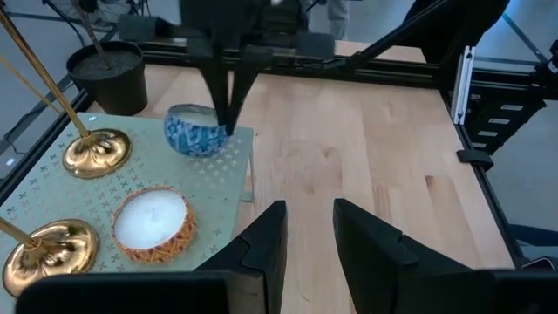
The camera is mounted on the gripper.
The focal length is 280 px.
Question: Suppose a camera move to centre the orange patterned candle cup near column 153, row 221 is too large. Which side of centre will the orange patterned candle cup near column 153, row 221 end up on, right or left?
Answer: right

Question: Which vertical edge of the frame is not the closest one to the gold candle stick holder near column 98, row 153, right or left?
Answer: right

